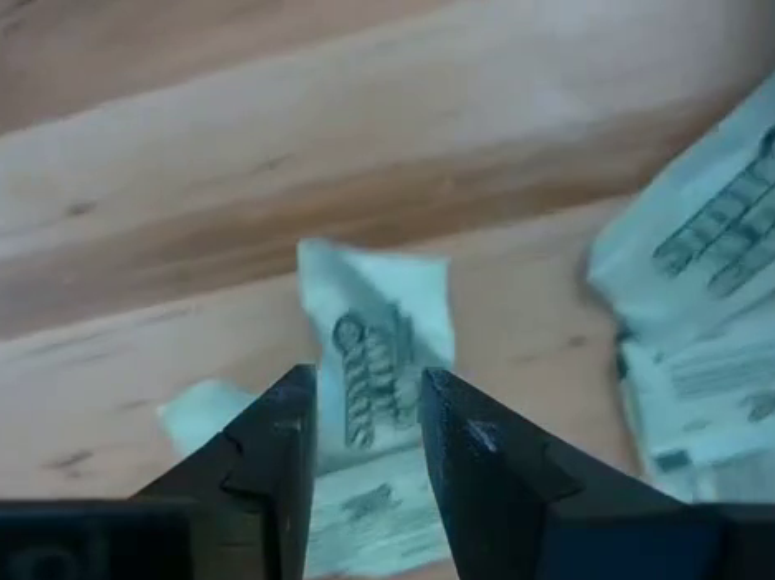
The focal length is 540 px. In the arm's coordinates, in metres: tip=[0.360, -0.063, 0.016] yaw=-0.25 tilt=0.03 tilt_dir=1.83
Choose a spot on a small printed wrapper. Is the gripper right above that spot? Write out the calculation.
Small printed wrapper: pixel (375, 389)
Spot straight below the gripper: (373, 375)
Error right in the image ≈ 0.001 m
Error up in the image ≈ -0.004 m
Image right, in the arm's axes = (cos(yaw), sin(yaw)) = (cos(-0.25), sin(-0.25)) = (0.969, -0.247)
Image up, in the arm's axes = (-sin(yaw), cos(yaw)) = (0.247, 0.969)
Move = error right * image right + error up * image up = 0.001 * (0.969, -0.247) + (-0.004) * (0.247, 0.969) = (0.000, -0.004) m
New position = tip + move = (0.360, -0.063) + (0.000, -0.004) = (0.360, -0.067) m
Distance to move = sqrt(0.000^2 + (-0.004)^2) = 0.004 m
Lined up (within 0.02 m)? 0.004 < 0.02, so yes
